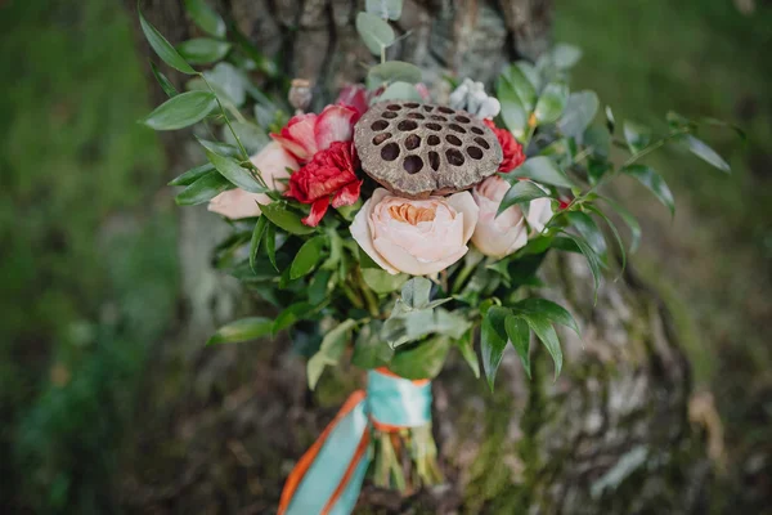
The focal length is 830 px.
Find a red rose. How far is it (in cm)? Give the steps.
Location: (327, 180)
Opposite edges: (303, 222), (353, 146)
Size in pixels = √((353 − 303)² + (222 − 146)²) = 91 px
True size ≈ 5.8 cm
Distance = focal length × true size ÷ size in pixels = 830 × 5.8 ÷ 91 = 52.9 cm
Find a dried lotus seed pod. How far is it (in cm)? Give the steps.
Location: (425, 148)
Opposite edges: (354, 139), (502, 157)
Size in pixels = √((502 − 354)² + (157 − 139)²) = 149 px
True size ≈ 9.3 cm
Distance = focal length × true size ÷ size in pixels = 830 × 9.3 ÷ 149 = 51.8 cm
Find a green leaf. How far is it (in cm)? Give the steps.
Location: (493, 341)
Opposite edges: (490, 389), (497, 307)
Size in pixels = √((497 − 490)² + (389 − 307)²) = 82 px
True size ≈ 5.5 cm
Distance = focal length × true size ÷ size in pixels = 830 × 5.5 ÷ 82 = 55.7 cm
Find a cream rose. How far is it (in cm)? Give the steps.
Location: (414, 231)
Opposite edges: (351, 233), (474, 228)
Size in pixels = √((474 − 351)² + (233 − 228)²) = 123 px
True size ≈ 7.7 cm
Distance = focal length × true size ÷ size in pixels = 830 × 7.7 ÷ 123 = 52.0 cm
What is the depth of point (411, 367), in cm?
63.4
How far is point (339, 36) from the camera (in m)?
0.697
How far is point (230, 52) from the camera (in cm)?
69.6
